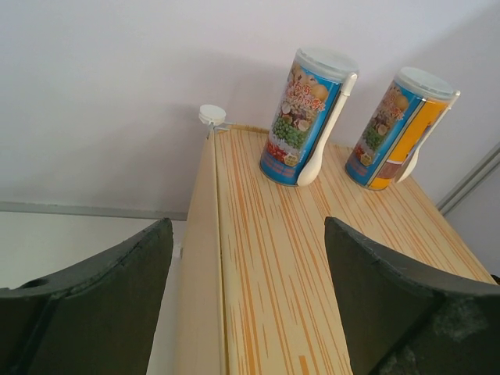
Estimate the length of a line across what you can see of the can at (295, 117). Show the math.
Real size ≈ 15.1 cm
Edges: (265, 174), (332, 51)
Size in pixels = √((332 - 265)² + (174 - 51)²) = 140 px
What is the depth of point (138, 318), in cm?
10.4
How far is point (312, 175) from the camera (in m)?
0.34
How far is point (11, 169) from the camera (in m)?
0.53
